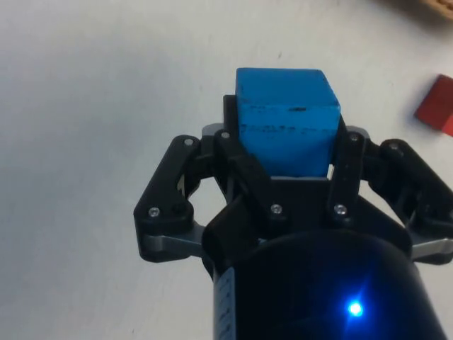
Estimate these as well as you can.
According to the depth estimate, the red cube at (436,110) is 44.2 cm from the camera.
